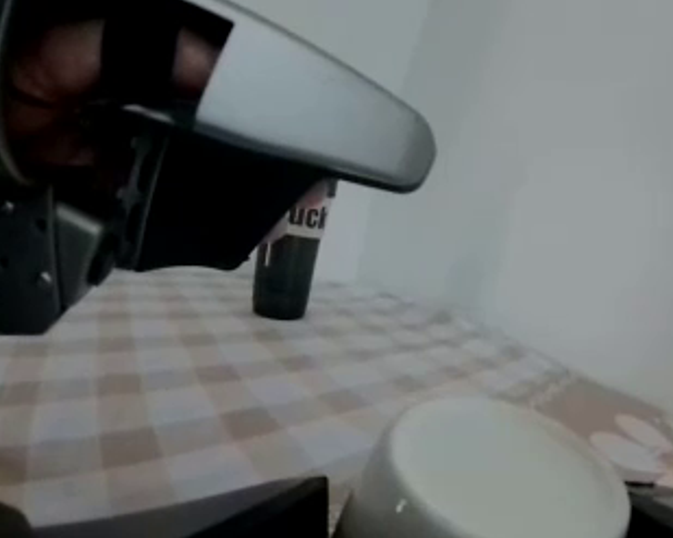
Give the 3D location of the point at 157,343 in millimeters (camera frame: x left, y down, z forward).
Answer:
(166, 61, 302)

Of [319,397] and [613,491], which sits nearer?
[613,491]

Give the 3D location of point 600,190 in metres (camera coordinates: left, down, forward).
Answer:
(-0.384, -0.139, 0.391)

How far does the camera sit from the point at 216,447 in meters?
0.176

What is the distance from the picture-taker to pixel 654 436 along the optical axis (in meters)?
0.198

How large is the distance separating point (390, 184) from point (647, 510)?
11.9cm

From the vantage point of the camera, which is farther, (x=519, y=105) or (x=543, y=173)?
(x=519, y=105)

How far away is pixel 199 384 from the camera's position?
24.2 cm

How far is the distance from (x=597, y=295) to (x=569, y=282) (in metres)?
0.050

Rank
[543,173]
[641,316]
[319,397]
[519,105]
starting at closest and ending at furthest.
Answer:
[319,397] < [641,316] < [543,173] < [519,105]

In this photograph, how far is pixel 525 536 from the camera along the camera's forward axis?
4.4 centimetres

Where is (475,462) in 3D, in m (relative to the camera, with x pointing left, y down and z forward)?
(-0.030, 0.046, 0.064)

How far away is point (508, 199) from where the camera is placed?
20.53 inches

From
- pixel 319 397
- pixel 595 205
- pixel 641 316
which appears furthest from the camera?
pixel 595 205

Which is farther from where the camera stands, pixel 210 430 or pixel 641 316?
pixel 641 316

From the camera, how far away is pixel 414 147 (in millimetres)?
104

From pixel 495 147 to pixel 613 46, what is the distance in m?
0.282

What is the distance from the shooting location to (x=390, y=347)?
0.383 meters

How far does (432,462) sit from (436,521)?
0.050 ft

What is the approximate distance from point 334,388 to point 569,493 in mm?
224

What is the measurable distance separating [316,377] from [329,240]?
0.519 metres

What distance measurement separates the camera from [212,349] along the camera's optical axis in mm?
308

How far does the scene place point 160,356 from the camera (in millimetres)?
278
